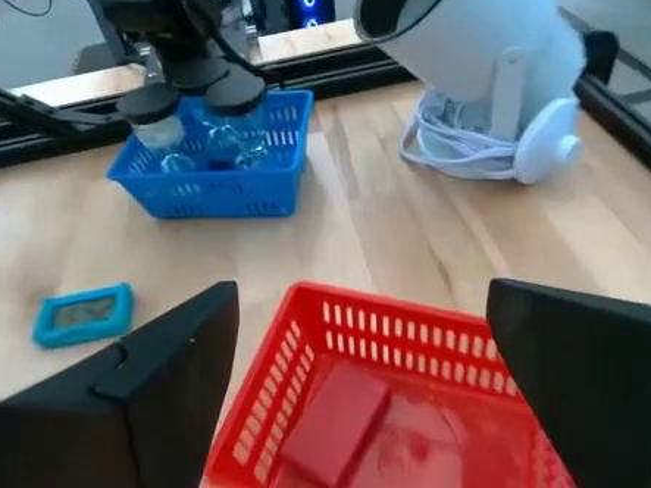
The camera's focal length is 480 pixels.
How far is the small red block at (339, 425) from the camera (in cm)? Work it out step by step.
Actual size ≈ 3.4 cm
Endpoints: (307, 406), (363, 440)
Size in pixels = sqrt((363 - 307)^2 + (440 - 406)^2) = 66 px
Depth = focal length * actual size / size in pixels = 480 * 3.4 / 66 = 24.7 cm
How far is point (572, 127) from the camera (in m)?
0.353
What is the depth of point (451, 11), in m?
0.286
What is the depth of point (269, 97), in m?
0.418
